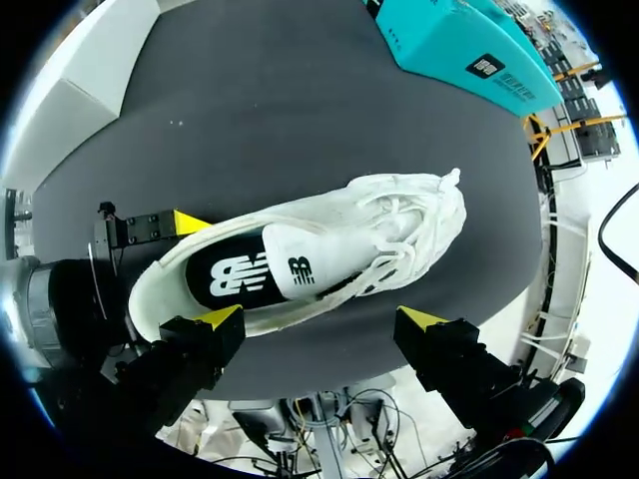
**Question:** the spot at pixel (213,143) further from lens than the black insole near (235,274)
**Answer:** yep

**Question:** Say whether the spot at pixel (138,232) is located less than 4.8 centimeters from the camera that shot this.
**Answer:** nope

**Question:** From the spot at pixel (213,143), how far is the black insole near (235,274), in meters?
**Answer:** 0.138 meters

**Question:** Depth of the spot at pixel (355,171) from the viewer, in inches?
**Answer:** 8.3 inches

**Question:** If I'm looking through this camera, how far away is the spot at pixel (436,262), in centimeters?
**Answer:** 23.2 centimeters

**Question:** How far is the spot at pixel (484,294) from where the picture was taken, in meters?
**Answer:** 0.255 meters

